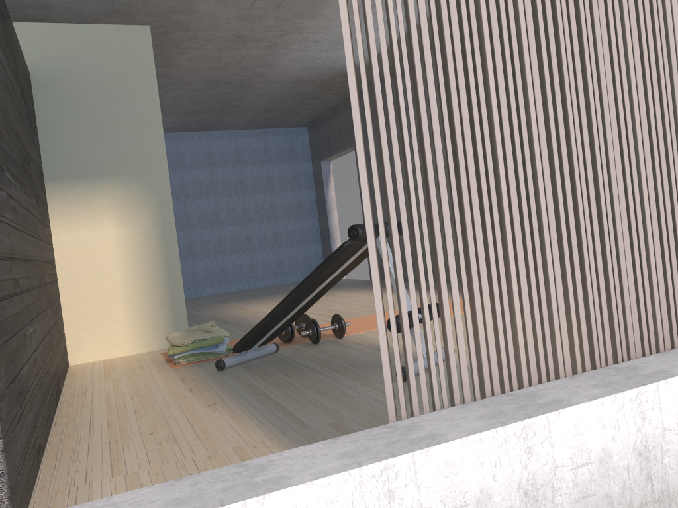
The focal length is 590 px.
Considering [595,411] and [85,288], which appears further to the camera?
[85,288]

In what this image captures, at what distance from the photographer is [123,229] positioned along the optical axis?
447cm

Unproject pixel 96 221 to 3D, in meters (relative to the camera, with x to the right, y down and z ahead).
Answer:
(-1.81, -0.25, 4.40)

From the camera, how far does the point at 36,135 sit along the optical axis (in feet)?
13.3

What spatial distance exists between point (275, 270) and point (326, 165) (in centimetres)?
205

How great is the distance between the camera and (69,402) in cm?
310

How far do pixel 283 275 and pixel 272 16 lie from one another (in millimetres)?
5702

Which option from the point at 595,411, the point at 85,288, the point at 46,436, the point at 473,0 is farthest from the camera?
the point at 85,288

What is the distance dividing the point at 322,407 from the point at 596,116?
1520 millimetres

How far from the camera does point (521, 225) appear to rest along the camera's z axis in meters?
1.55

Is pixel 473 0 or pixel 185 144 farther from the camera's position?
pixel 185 144

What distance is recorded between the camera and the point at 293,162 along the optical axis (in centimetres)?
1054

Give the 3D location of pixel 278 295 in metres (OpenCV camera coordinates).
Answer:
(-0.85, 0.58, 8.23)

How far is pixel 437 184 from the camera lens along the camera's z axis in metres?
6.94

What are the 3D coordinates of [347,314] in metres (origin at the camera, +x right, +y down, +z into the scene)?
(0.08, 0.55, 5.29)

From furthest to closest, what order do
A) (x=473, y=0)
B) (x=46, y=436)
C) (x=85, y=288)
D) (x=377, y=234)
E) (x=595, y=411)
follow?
(x=85, y=288) > (x=377, y=234) > (x=46, y=436) > (x=473, y=0) > (x=595, y=411)

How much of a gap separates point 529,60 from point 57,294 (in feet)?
11.8

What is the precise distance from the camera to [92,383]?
3.53 m

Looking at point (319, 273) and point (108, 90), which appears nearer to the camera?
point (319, 273)

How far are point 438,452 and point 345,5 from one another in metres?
0.99

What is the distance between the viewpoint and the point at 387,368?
53.2 inches

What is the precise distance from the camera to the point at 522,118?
1.52 m

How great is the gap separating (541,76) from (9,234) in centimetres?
186
